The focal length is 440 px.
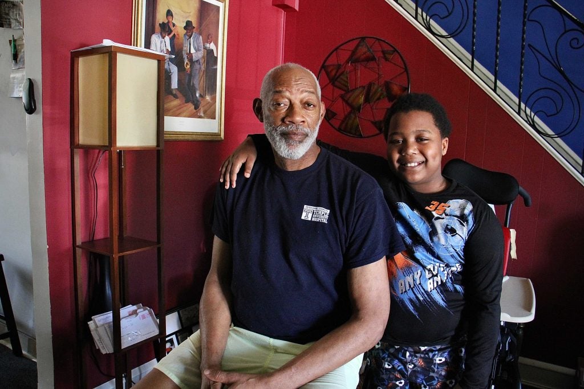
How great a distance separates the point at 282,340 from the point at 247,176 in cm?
58

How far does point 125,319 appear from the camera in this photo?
2.16 metres

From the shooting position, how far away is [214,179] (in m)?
2.92

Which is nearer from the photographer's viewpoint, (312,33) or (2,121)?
(2,121)

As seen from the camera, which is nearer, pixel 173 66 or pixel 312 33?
pixel 173 66

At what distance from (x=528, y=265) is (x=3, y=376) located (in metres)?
3.28

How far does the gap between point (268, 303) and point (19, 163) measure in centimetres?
220

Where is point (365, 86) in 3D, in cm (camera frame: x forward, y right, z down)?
(324, 54, -79)

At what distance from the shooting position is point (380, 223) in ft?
4.66

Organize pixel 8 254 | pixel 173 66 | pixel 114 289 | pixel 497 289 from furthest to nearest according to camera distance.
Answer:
pixel 8 254
pixel 173 66
pixel 114 289
pixel 497 289

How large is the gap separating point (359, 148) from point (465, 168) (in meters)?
1.23

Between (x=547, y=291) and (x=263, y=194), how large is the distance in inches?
85.9

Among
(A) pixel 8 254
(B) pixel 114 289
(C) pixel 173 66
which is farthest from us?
(A) pixel 8 254

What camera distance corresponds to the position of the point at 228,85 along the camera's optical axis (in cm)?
303

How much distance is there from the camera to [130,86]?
1.94 m

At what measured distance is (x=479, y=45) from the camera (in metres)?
3.34

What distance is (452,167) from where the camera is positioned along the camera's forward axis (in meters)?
2.13

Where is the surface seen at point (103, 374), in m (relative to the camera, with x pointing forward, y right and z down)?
(2.31, -0.99, 0.94)

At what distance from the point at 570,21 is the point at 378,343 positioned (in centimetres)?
280

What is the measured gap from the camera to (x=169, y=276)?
268 centimetres

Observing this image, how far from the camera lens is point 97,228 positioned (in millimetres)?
2189

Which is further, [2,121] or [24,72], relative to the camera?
[2,121]

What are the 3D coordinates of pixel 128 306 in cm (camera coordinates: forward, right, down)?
(225, -83, 57)
